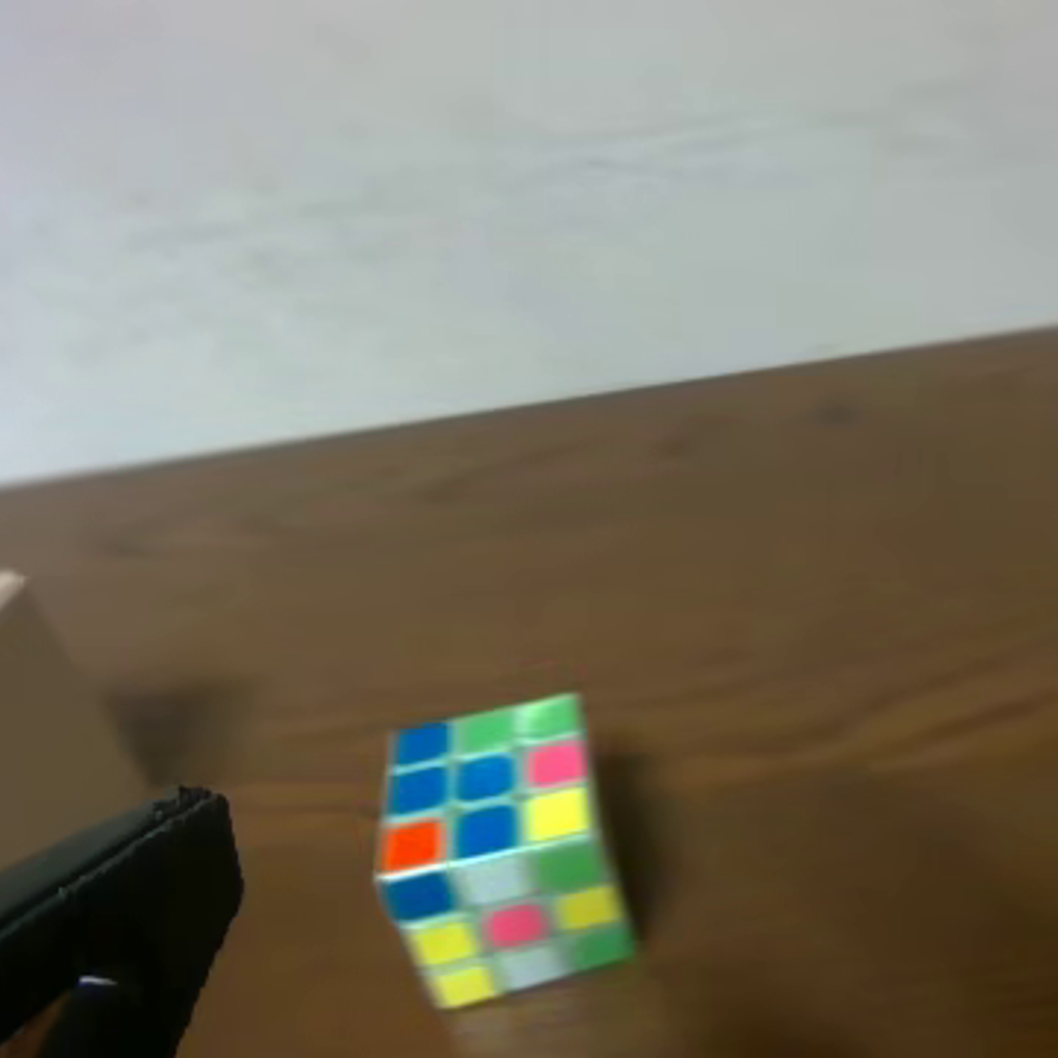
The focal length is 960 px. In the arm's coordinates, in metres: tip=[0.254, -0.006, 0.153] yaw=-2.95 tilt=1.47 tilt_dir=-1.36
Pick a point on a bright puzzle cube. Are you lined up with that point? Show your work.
Bright puzzle cube: at (501, 900)
Spot straight below the gripper: below the picture
Gap right in the picture ≈ -0.070 m
Gap up in the picture ≈ 0.099 m
Picture right, in the arm's axes = (cos(yaw), sin(yaw)) = (cos(-2.95), sin(-2.95)) = (-0.982, -0.190)
Picture up, in the arm's axes = (-sin(yaw), cos(yaw)) = (0.190, -0.982)
Move = gap right · picture right + gap up · picture up = -0.070 · (-0.982, -0.190) + 0.099 · (0.190, -0.982) = (0.088, -0.084) m
Target = tip + move = (0.254, -0.006) + (0.088, -0.084) = (0.342, -0.090) m
Distance to move = √(0.088² + (-0.084)²) = 0.122 m
Lined up (within 0.02 m)? 0.122 ≥ 0.02, so no
